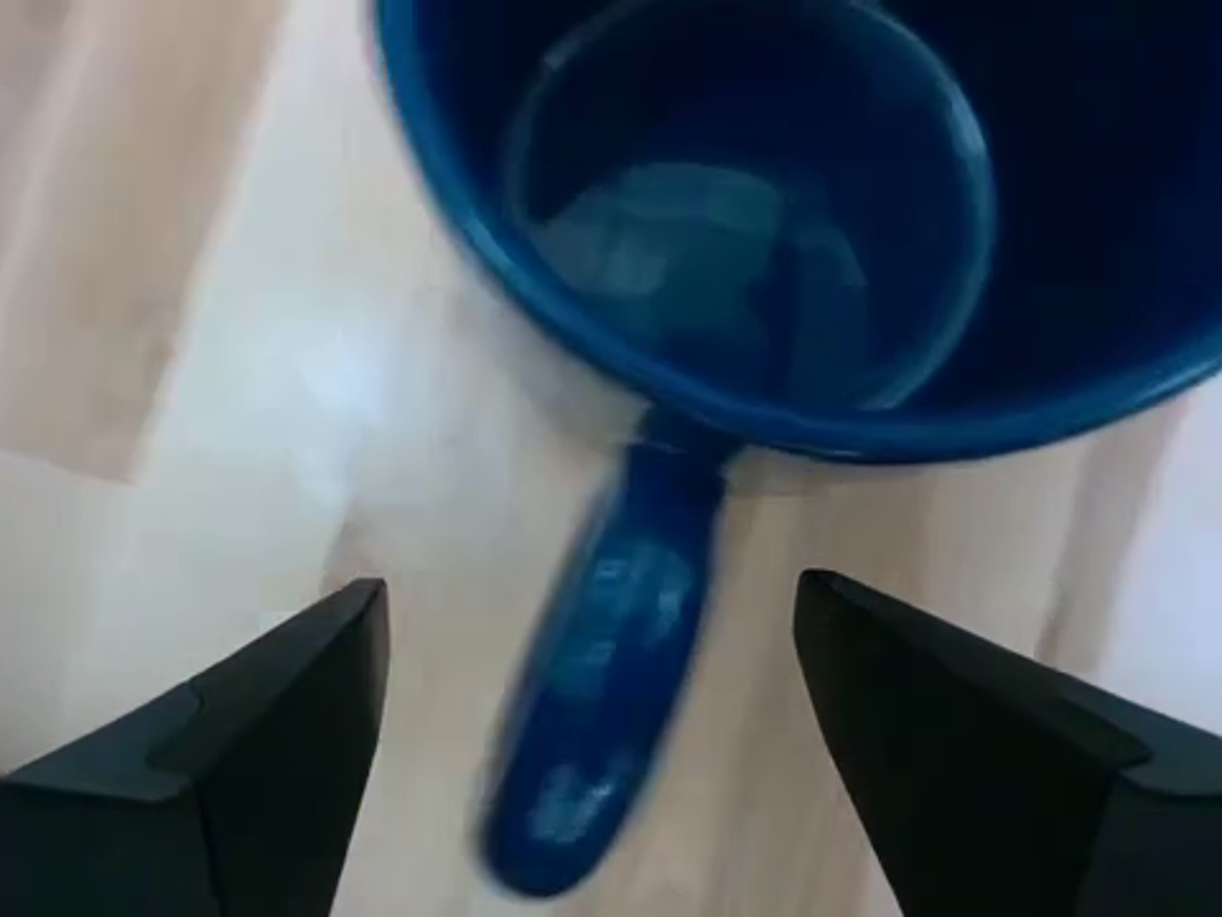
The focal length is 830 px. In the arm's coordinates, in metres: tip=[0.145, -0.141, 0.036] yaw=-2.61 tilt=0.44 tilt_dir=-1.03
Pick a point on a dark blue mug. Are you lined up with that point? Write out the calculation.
Dark blue mug: at (1083, 268)
Spot straight below the gripper: (588, 611)
Offset right in the picture ≈ 0.076 m
Offset up in the picture ≈ 0.050 m
Picture right, in the arm's axes = (cos(yaw), sin(yaw)) = (cos(-2.61), sin(-2.61)) = (-0.862, -0.507)
Picture up, in the arm's axes = (-sin(yaw), cos(yaw)) = (0.507, -0.862)
Move = offset right × picture right + offset up × picture up = 0.076 × (-0.862, -0.507) + 0.050 × (0.507, -0.862) = (-0.040, -0.082) m
Target = tip + move = (0.145, -0.141) + (-0.040, -0.082) = (0.105, -0.223) m
Length of the move = √((-0.040)² + (-0.082)²) = 0.091 m
Lined up (within 0.02 m)? 0.091 ≥ 0.02, so no
